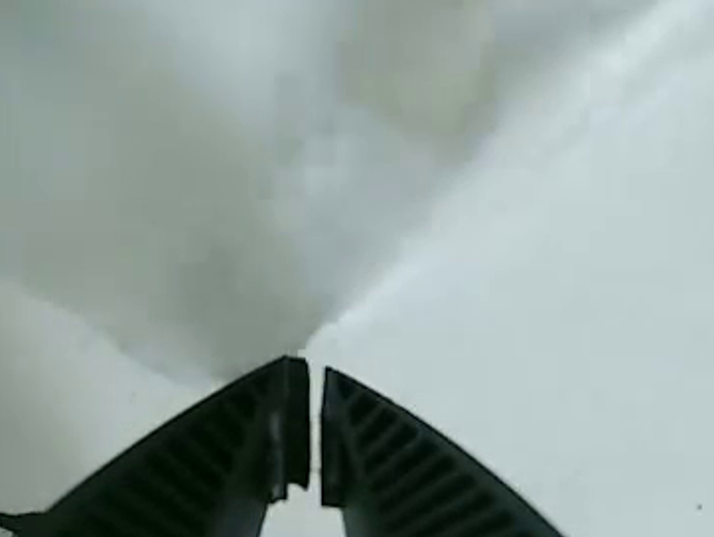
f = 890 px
distance from camera to the point at (531, 528)? Measure in millimetres.
That's 96 millimetres.

Am I right that the white shirt located at (200, 85) is closer to the camera than the point at (54, 484), or not?
Yes.

What's the distance to the point at (214, 170) from the camera position? Measure in millimetres.
The camera is 158 millimetres from the point at (214, 170).

Where along the depth axis is the point at (269, 237), counting from the camera? Measure in millimetres.
Somewhere near 166 millimetres.

Distance of the point at (237, 176) from the lens? Measure in millimetres.
The depth is 158 millimetres.

What distance separates the point at (509, 281) from the camera? Measure in millimetres.
That's 161 millimetres.

